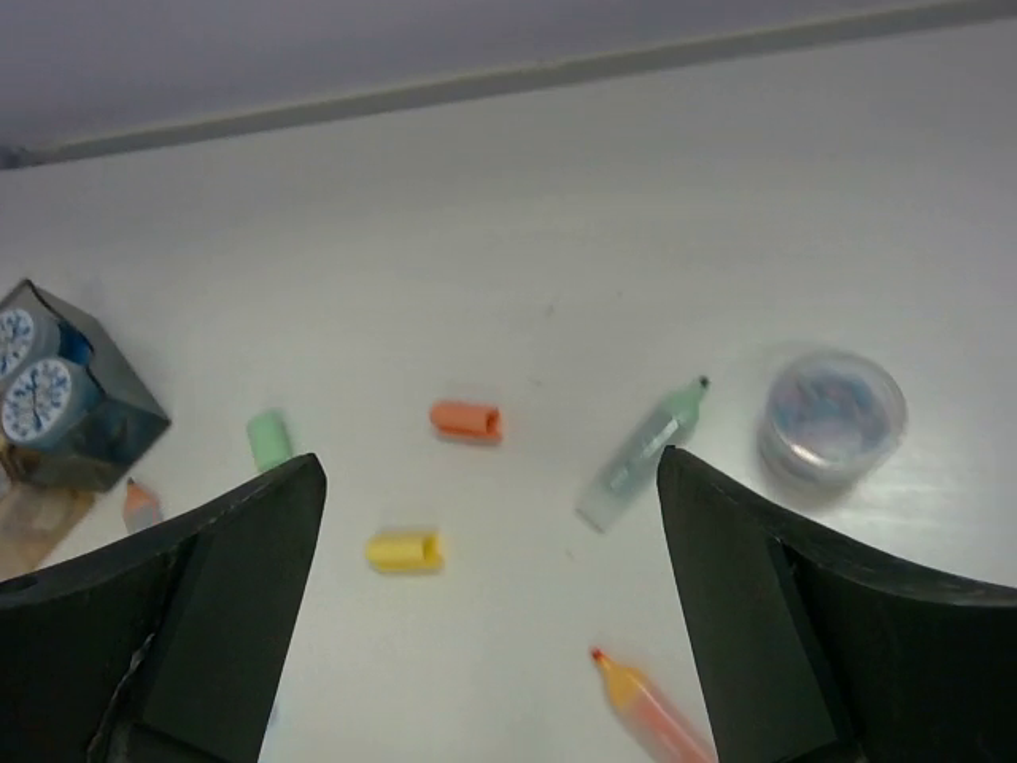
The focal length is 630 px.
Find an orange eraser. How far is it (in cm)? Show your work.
Pixel: (456, 420)
Edge pixels: (432, 416), (499, 425)
Size in pixels = sqrt((499 - 432)^2 + (425 - 416)^2) = 68 px
True size: about 4.2 cm
Depth = focal length * true size / size in pixels = 630 * 4.2 / 68 = 38.9 cm
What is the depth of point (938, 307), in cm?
33.8
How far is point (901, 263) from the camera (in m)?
0.352
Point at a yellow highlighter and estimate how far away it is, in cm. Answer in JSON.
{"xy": [644, 711], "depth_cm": 30.4}
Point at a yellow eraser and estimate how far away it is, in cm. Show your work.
Pixel: (393, 552)
Edge pixels: (366, 552), (439, 552)
Size in pixels = 439 - 366 = 73 px
True size: about 4.3 cm
Depth = focal length * true size / size in pixels = 630 * 4.3 / 73 = 37.1 cm
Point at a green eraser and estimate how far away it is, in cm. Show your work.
Pixel: (266, 429)
Edge pixels: (249, 446), (287, 433)
Size in pixels = sqrt((287 - 249)^2 + (446 - 433)^2) = 40 px
True size: about 2.6 cm
Depth = focal length * true size / size in pixels = 630 * 2.6 / 40 = 41.0 cm
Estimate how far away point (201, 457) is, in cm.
45.1
